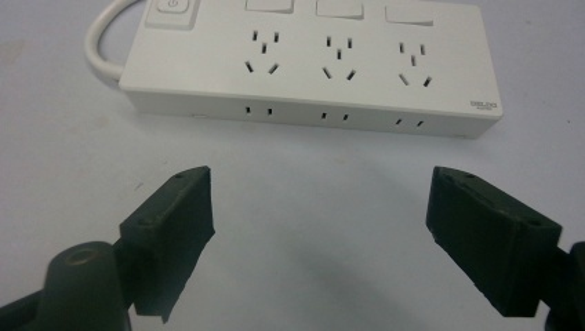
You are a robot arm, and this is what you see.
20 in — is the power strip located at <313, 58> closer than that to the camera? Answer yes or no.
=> Yes.
